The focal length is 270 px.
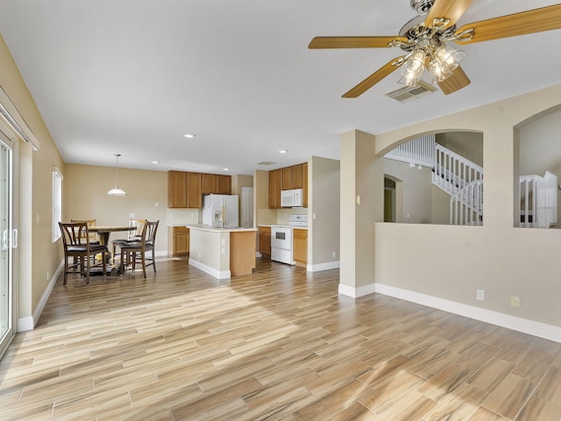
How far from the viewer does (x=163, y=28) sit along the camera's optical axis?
168 cm

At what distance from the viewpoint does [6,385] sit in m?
1.78

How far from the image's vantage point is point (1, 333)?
2279 millimetres

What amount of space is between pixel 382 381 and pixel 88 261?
446 cm

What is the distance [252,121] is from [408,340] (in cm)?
294

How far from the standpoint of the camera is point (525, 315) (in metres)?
2.80

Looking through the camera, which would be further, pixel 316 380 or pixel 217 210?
pixel 217 210

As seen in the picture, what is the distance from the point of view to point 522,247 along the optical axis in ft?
9.27

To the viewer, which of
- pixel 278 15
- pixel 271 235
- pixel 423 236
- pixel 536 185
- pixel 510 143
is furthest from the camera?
pixel 271 235

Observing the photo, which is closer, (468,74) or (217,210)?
(468,74)

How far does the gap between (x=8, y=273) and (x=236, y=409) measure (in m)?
2.48

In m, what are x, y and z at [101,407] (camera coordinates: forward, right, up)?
(1.61, -1.09, -1.20)

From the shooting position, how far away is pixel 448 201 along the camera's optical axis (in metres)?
6.94

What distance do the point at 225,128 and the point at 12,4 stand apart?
7.80 feet

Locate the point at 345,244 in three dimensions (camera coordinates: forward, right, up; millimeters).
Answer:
(4008, 938, -489)

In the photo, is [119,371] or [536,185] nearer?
[119,371]

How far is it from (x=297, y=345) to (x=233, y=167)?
5.06 metres

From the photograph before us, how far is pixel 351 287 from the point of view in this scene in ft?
12.8

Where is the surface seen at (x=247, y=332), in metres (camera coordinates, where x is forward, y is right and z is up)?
(2.68, -0.33, -1.21)

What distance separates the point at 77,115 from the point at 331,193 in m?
4.49

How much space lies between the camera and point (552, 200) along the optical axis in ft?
15.2

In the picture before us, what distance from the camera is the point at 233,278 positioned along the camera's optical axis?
4.85m

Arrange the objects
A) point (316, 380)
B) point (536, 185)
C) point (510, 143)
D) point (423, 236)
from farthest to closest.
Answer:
point (536, 185), point (423, 236), point (510, 143), point (316, 380)
